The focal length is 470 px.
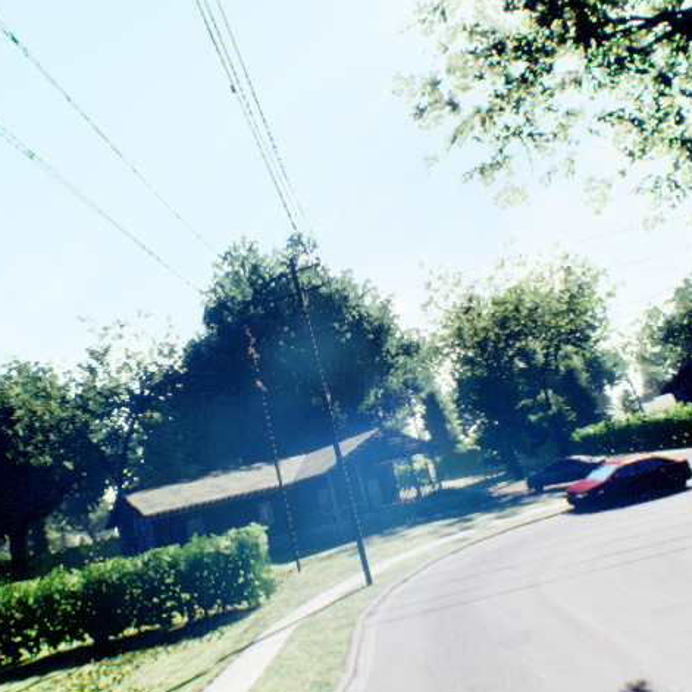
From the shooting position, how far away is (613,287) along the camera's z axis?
57.8 m

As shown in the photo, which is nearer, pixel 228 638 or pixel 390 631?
pixel 390 631

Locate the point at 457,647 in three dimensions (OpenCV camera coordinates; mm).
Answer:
(2116, 5755, 8414)

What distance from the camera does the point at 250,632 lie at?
40.3 ft

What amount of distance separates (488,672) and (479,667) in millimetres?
253

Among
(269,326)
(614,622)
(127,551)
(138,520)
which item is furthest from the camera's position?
(269,326)

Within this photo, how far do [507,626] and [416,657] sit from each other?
6.39 feet

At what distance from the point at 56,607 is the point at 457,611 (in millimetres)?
14248

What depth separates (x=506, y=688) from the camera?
650 centimetres

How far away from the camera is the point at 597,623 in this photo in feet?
26.4

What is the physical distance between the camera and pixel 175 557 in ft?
52.3

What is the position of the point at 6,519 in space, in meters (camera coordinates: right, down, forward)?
(-40.35, 20.79, 52.75)

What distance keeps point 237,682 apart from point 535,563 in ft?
28.4

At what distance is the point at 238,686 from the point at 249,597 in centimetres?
697

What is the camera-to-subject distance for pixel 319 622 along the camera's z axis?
463 inches

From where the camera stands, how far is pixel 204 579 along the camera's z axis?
15.5 m

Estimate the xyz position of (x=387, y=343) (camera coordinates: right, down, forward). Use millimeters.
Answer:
(5226, 49, 61419)

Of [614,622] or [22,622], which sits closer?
[614,622]

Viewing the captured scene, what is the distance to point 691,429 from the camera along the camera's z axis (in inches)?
1429

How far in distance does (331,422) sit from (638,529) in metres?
10.1

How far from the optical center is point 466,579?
42.4ft

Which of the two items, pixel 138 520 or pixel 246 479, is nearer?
pixel 138 520

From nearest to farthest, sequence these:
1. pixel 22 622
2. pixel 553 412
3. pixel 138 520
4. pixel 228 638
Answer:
pixel 228 638 → pixel 22 622 → pixel 138 520 → pixel 553 412
